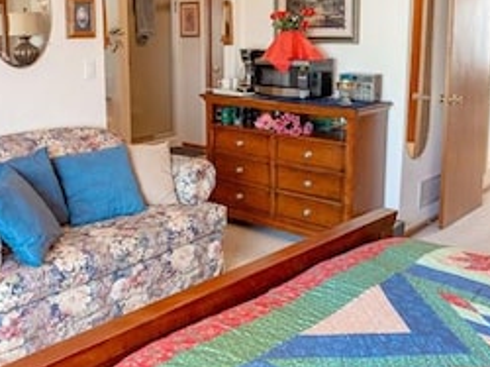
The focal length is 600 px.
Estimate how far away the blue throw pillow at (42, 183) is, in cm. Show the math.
Edge pixels: (12, 157), (69, 222)
True span ≈ 41.0 cm
Span in the image = sqrt((69 - 12)^2 + (222 - 157)^2) = 86 px
Distance = focal length * true span / span in the image = 600 * 41.0 / 86 = 286.0 cm
